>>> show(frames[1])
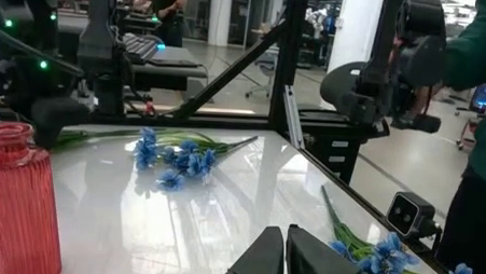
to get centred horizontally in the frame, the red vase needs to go right.
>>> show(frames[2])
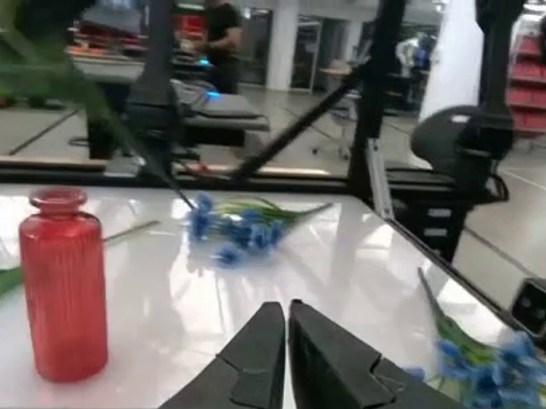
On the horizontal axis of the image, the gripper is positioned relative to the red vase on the right.
